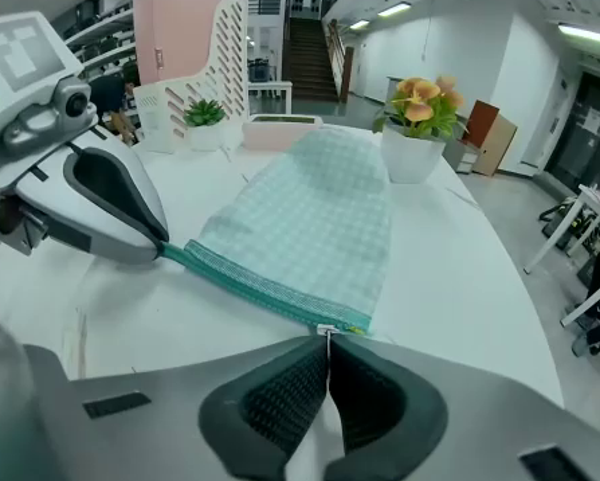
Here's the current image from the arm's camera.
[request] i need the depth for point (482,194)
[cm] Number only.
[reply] 171
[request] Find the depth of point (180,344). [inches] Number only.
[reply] 4
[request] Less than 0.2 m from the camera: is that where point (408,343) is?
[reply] yes
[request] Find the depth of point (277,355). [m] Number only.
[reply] 0.09
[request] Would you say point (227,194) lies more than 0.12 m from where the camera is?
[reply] yes
